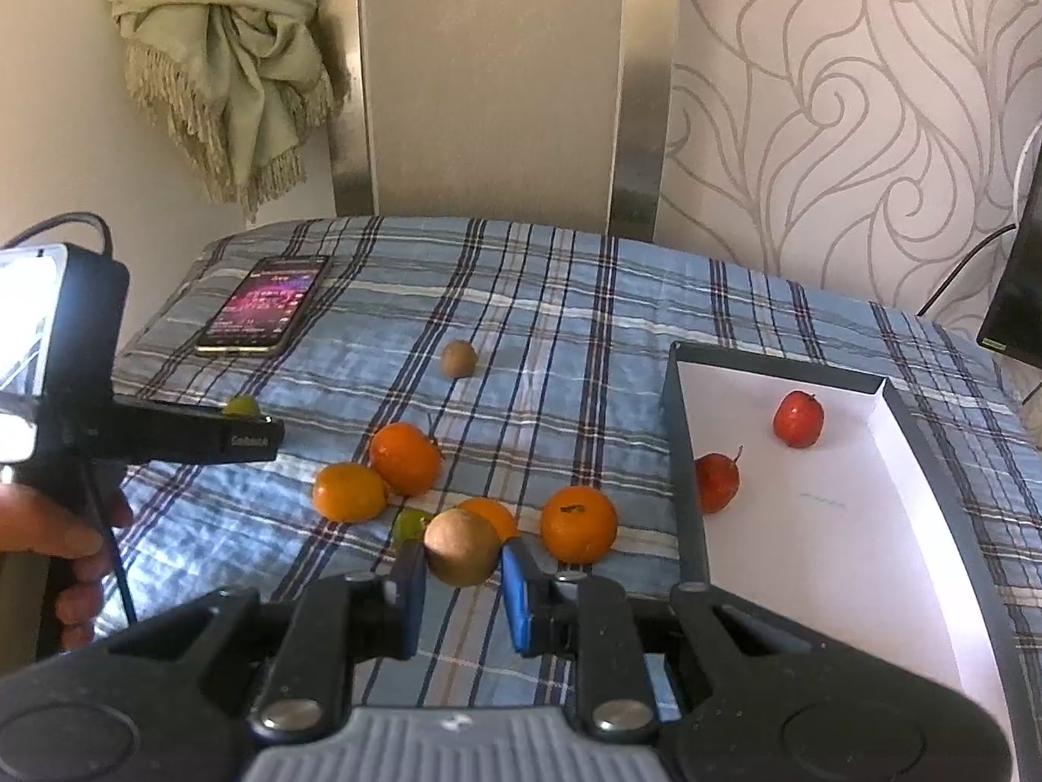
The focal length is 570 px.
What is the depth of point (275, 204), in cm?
68.9
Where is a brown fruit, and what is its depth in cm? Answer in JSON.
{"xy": [461, 548], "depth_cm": 13.2}
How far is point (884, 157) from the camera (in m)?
0.462
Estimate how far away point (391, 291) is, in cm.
47.7
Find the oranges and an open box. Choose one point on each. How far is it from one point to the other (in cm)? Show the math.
Oranges: pixel (403, 457), depth ≈ 28.7 cm
Open box: pixel (936, 555), depth ≈ 23.0 cm
Offset across the image ≈ 30.8 cm
Depth offset = 28.7 − 23.0 = 5.7 cm
Straight-line distance = √(offset across the image² + depth offset²) = √(30.8² + 5.7²) = 31.3 cm
